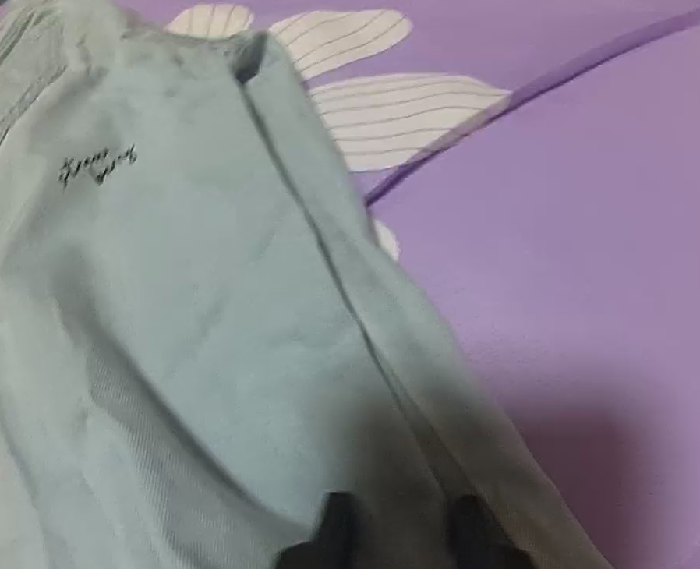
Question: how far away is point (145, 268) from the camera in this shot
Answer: 116mm.

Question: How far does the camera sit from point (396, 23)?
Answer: 158mm.

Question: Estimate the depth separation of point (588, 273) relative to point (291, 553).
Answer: 29mm.

